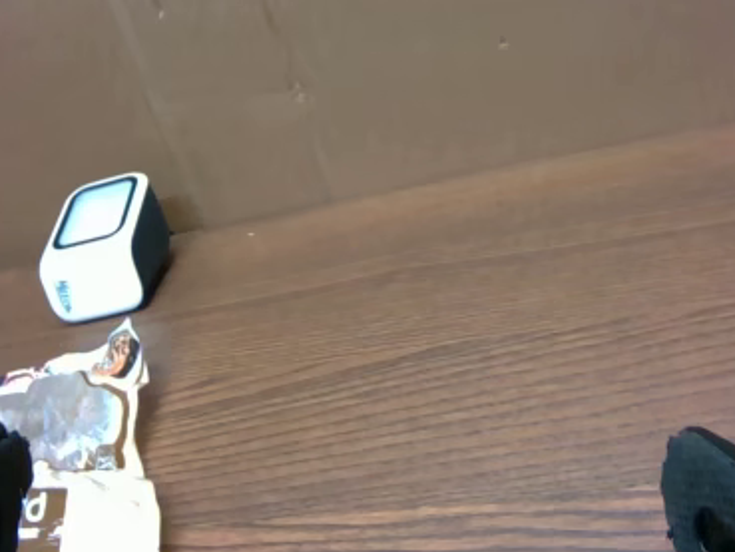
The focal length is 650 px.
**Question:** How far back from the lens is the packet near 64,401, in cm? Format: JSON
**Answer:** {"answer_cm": 40.3}

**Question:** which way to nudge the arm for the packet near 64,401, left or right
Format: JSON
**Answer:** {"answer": "left"}

